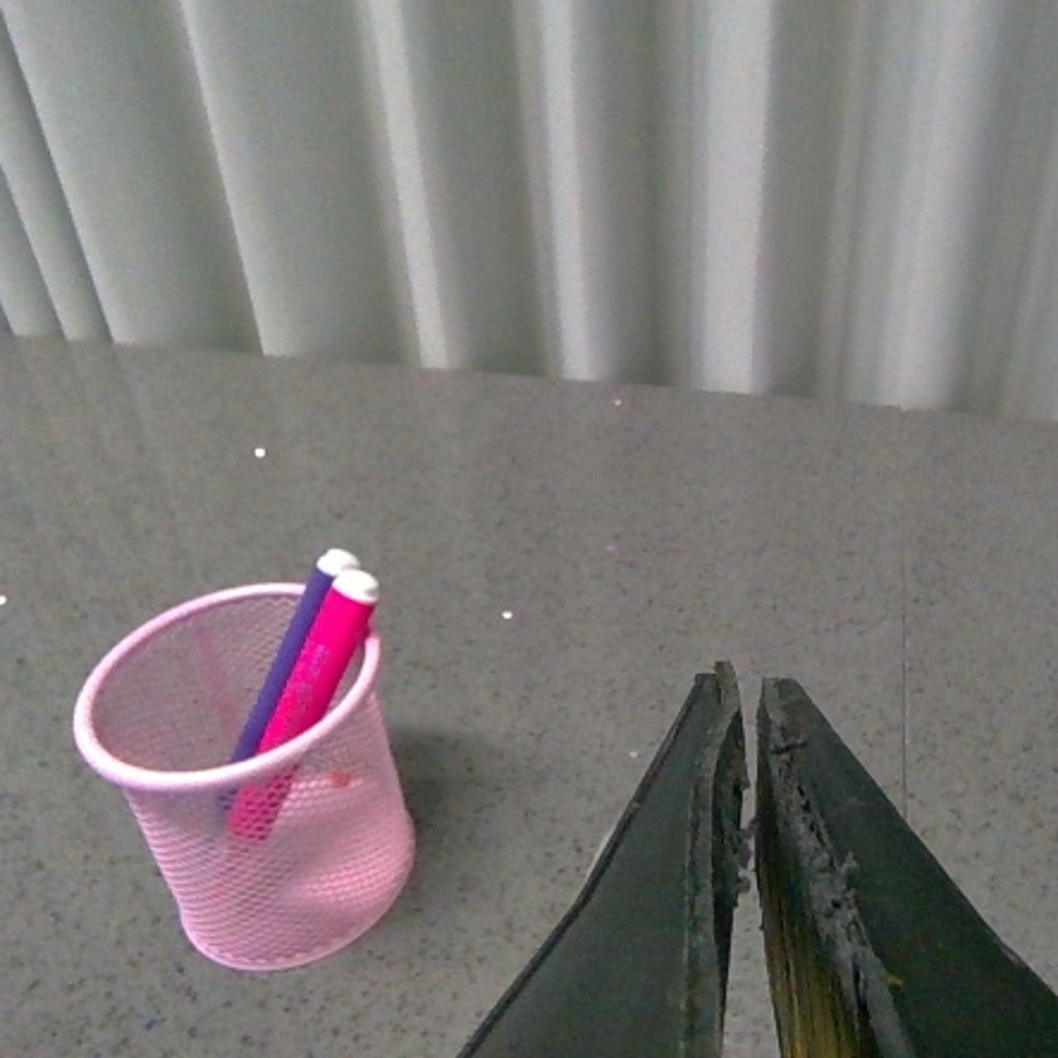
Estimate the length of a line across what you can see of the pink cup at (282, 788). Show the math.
Physical span ≈ 12.5 cm
Opposite edges: (178, 607), (364, 930)
Span in pixels = √((364 − 178)² + (930 − 607)²) = 373 px
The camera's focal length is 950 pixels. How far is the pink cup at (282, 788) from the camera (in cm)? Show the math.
Depth = focal length × physical span ÷ span in pixels = 950 × 12.5 ÷ 373 = 31.8 cm
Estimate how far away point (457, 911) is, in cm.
32.6
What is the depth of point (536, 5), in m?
0.600
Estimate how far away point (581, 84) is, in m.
0.608
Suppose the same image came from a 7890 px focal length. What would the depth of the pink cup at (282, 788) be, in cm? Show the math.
Depth = focal length × physical span ÷ span in pixels = 7890 × 12.5 ÷ 373 = 264.4 cm
